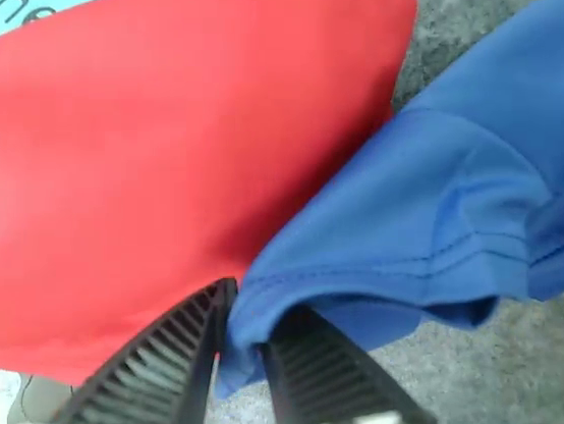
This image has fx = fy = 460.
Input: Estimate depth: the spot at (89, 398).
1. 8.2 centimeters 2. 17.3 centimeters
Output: 1.
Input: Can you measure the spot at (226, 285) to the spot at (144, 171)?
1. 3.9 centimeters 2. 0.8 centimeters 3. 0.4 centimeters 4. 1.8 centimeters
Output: 1.
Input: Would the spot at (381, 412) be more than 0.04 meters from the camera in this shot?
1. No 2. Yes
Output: 2.
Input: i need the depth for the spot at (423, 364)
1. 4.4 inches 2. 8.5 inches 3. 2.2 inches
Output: 2.
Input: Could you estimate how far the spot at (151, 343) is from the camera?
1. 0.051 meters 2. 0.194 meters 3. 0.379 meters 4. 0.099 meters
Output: 4.
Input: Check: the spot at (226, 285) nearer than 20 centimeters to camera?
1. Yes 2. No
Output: 1.
